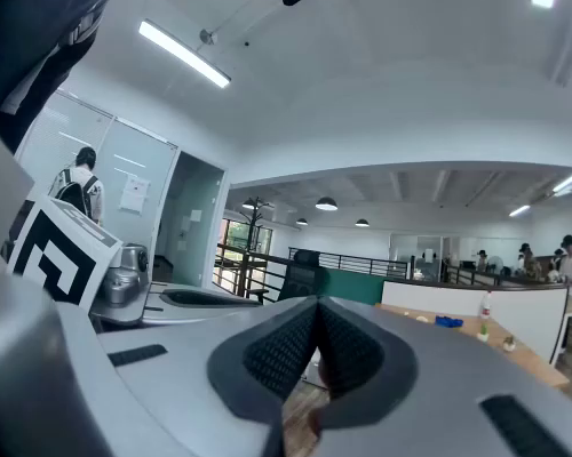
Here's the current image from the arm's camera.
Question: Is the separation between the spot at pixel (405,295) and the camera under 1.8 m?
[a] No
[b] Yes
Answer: b

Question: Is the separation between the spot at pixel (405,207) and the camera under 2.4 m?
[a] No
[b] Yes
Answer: a

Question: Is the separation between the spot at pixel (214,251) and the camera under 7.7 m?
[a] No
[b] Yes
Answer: b

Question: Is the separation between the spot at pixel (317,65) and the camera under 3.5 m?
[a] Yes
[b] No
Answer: a

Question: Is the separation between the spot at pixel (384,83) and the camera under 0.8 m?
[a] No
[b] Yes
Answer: a

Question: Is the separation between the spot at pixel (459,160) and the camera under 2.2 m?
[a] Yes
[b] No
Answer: a

